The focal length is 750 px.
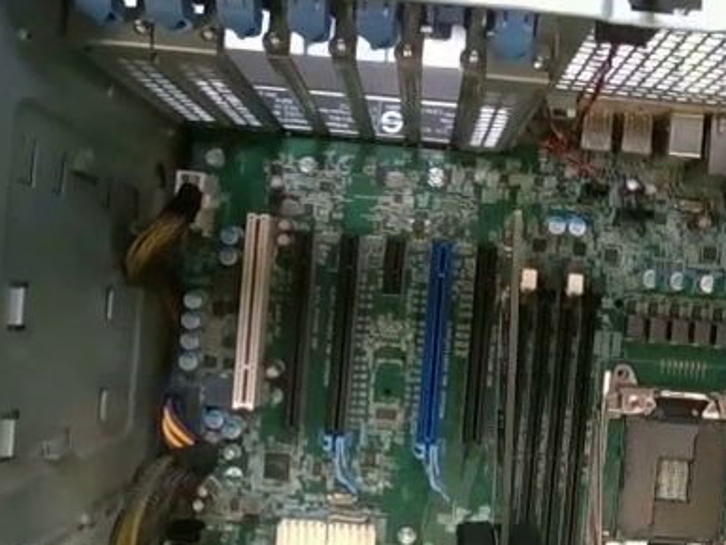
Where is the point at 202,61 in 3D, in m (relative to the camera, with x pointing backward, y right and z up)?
(-0.249, -0.051, 0.067)

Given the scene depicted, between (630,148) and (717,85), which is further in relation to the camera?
(630,148)

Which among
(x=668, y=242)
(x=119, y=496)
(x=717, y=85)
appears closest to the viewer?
(x=717, y=85)

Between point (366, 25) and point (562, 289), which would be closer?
point (366, 25)

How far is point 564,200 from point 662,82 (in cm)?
7.7

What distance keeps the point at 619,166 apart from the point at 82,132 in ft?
0.732

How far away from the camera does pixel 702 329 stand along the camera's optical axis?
32.3cm

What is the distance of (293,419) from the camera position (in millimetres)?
330

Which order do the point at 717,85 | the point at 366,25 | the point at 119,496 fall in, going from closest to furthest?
the point at 366,25 → the point at 717,85 → the point at 119,496

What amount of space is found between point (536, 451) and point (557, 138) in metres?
0.142

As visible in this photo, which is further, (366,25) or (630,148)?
(630,148)

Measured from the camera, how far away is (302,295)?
1.095 feet

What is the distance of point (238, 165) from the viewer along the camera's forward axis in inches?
13.71

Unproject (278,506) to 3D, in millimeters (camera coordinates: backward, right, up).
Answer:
(-340, -39, -108)

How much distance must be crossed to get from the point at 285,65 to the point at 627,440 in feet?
0.717

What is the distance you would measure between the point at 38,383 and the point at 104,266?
0.185 feet

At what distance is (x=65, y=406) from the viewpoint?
0.855ft

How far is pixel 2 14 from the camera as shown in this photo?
8.27 inches

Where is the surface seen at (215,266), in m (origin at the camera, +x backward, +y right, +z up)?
(-0.345, -0.066, 0.002)

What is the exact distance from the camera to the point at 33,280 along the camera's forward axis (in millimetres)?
235

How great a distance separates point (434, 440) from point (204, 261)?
13.2cm

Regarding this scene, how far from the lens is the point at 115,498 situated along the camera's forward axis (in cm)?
30.7

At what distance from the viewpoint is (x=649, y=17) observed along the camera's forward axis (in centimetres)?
18.9
